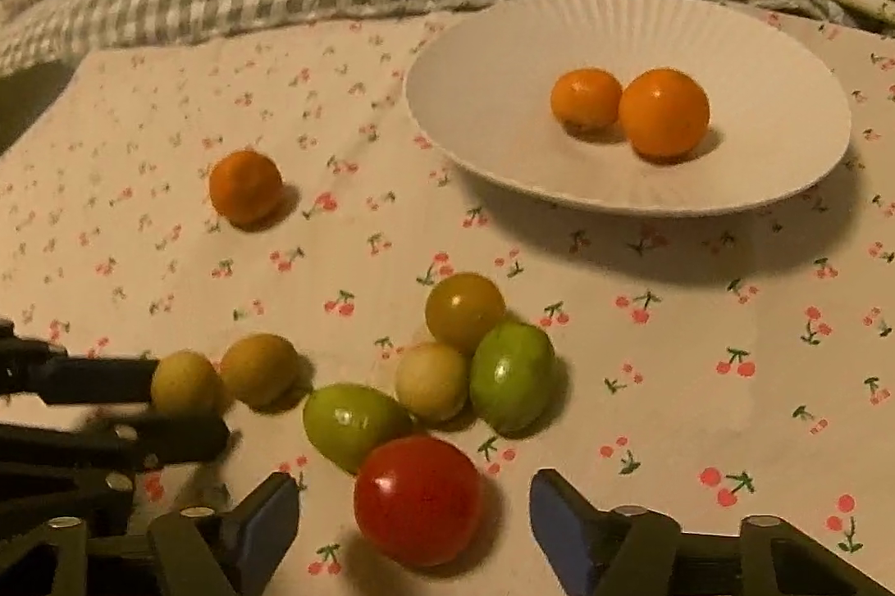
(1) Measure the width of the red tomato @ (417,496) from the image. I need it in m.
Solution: Roughly 0.036 metres.
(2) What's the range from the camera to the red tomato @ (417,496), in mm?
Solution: Roughly 156 millimetres.
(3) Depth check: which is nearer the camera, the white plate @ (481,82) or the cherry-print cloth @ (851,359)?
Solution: The cherry-print cloth.
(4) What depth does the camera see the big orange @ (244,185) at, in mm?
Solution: Roughly 281 millimetres.
